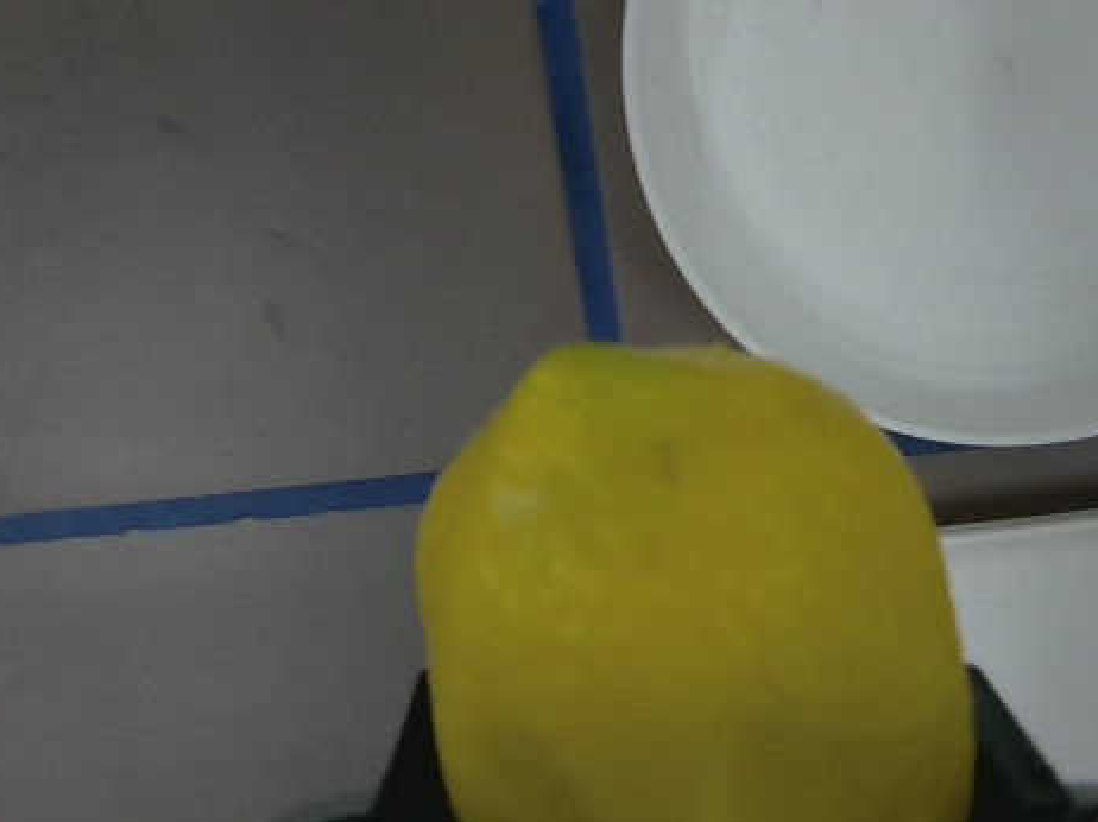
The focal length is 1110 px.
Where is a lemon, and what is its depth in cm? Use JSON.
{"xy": [695, 649], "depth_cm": 11.9}
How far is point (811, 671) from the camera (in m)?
0.120
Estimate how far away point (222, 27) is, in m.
0.293
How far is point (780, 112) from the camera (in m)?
0.292
